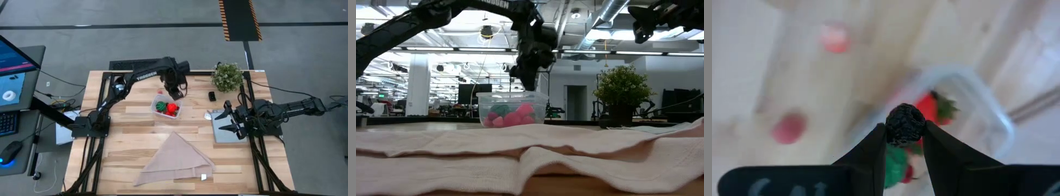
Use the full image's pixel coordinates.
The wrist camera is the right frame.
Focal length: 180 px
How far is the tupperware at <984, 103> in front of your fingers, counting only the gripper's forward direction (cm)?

13.9 cm forward.

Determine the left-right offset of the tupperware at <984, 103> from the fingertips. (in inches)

Maybe 5.0 in right.

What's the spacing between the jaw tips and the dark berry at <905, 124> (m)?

The gap is 0.011 m.

